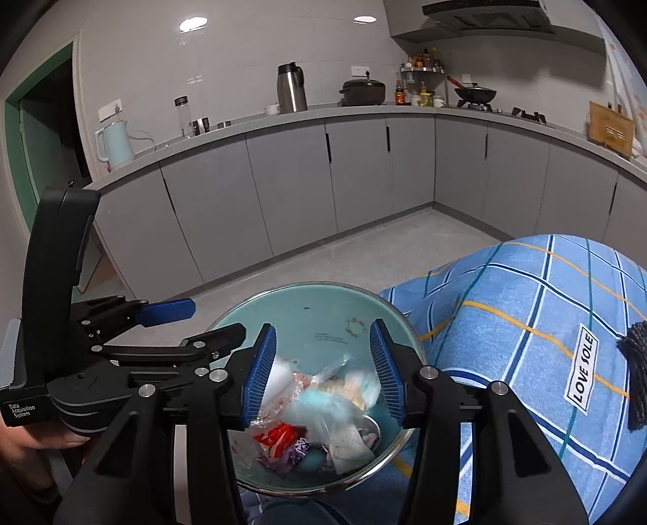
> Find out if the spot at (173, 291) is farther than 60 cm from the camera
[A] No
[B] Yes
B
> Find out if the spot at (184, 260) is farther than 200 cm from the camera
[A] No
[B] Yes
A
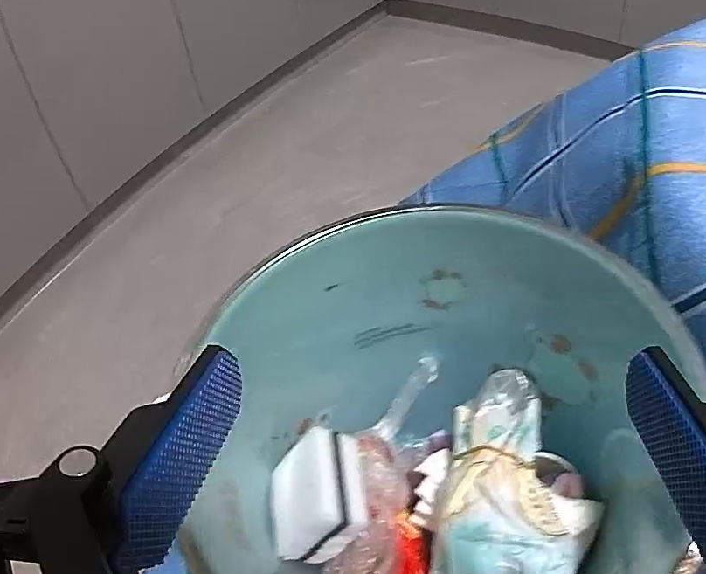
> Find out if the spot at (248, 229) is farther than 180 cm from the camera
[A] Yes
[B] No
B
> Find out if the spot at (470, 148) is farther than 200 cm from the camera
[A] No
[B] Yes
A
